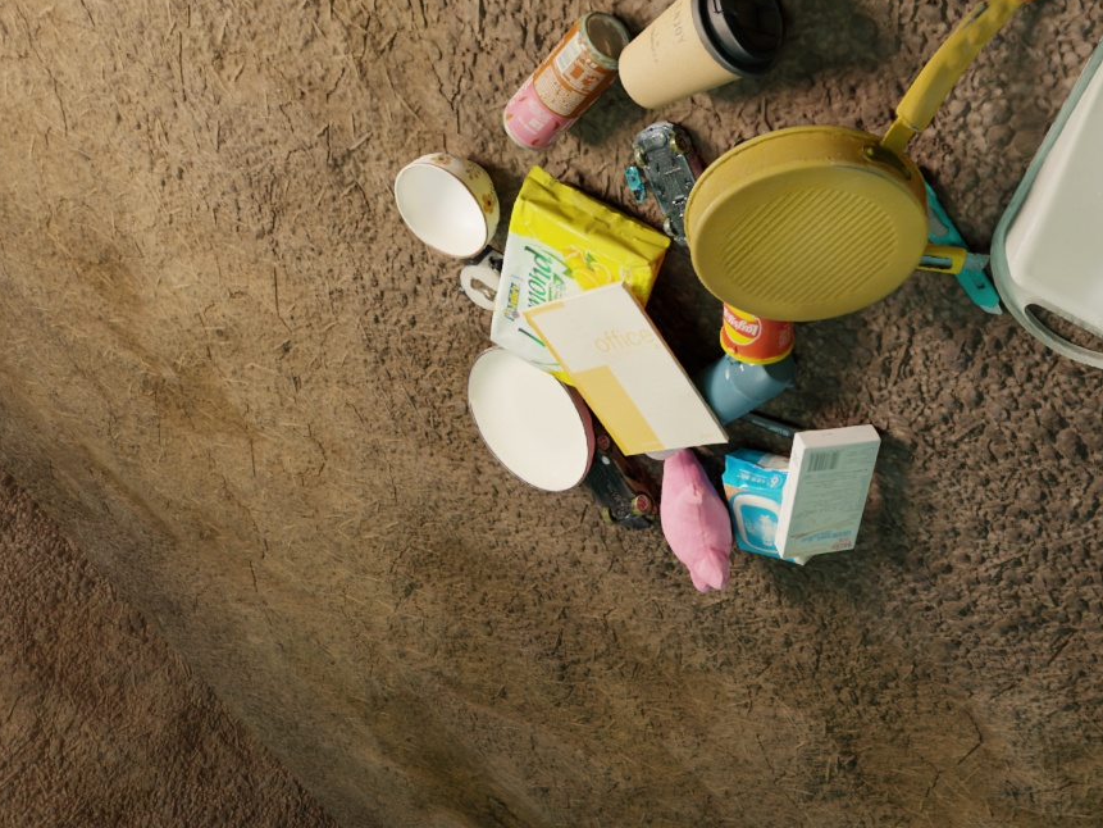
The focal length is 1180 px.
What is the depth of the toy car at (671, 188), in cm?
107.9
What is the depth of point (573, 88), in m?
1.022
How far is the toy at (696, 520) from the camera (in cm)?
131.3
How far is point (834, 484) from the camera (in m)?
1.197
